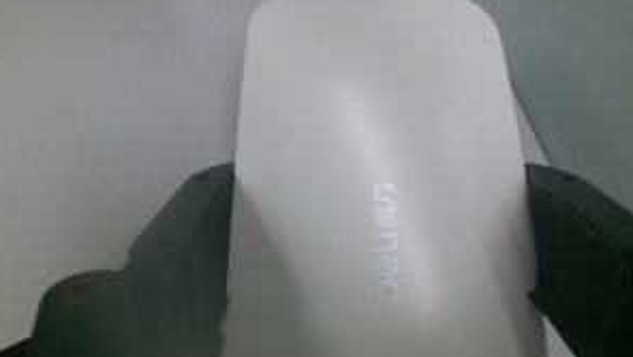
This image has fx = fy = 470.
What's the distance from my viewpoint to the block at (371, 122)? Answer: 89 millimeters
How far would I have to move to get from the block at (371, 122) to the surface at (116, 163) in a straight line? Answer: 79 millimeters
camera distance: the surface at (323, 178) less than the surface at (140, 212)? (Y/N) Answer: Y
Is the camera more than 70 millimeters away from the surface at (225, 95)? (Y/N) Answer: Y
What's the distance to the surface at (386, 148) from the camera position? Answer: 88 millimeters
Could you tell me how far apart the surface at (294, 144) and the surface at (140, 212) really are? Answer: 58 millimeters
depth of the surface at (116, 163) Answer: 132 millimeters
